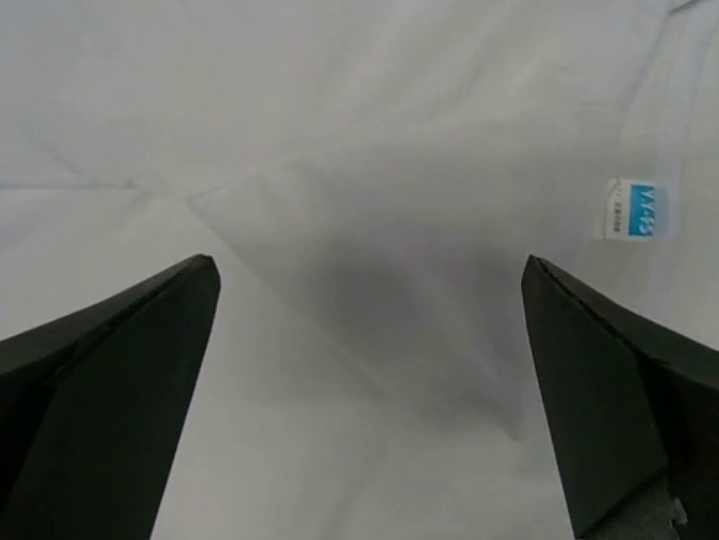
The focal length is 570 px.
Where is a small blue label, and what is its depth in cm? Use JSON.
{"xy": [641, 192], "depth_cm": 23.1}
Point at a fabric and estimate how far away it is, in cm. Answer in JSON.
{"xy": [374, 105], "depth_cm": 23.2}
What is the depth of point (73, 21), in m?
0.234
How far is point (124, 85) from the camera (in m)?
0.236
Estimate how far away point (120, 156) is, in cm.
24.0
